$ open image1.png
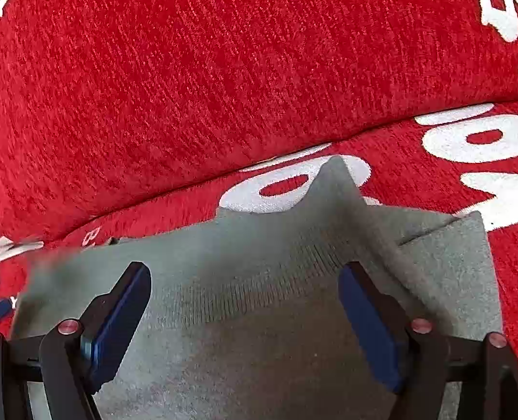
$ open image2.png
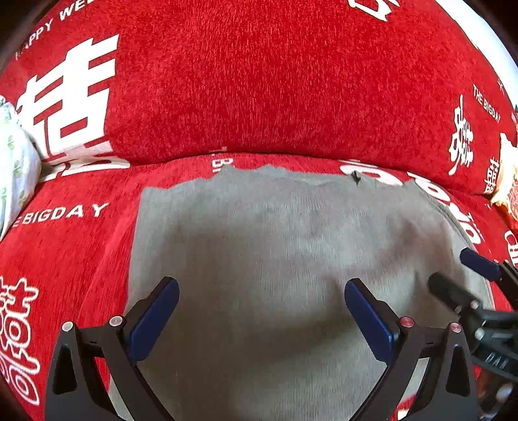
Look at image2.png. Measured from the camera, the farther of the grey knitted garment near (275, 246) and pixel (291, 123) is pixel (291, 123).
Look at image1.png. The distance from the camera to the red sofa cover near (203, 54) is one hundred ninety millimetres.
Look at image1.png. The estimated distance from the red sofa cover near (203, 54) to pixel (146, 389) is two hundred twenty-seven millimetres.
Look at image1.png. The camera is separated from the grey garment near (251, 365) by one hundred forty millimetres.
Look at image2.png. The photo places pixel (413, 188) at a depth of two hundred fifty-four millimetres.
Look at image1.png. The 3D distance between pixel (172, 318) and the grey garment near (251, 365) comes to sixty-nine millimetres.
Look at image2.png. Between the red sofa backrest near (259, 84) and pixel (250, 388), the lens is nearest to pixel (250, 388).
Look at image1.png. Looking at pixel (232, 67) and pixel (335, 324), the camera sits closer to pixel (335, 324).
